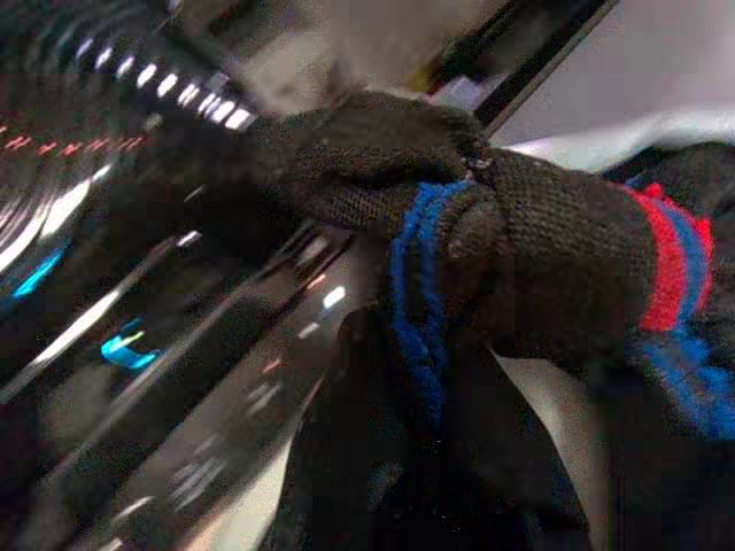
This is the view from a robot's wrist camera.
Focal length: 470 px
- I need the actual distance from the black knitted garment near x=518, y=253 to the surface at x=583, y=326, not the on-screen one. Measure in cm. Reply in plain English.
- The distance is about 1.7 centimeters.
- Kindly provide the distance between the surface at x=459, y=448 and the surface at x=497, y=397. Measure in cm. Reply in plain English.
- Close to 0.9 centimeters.
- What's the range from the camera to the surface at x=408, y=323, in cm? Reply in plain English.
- Depth: 7.2 centimeters.
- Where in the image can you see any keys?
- This photo doesn't show any keys.
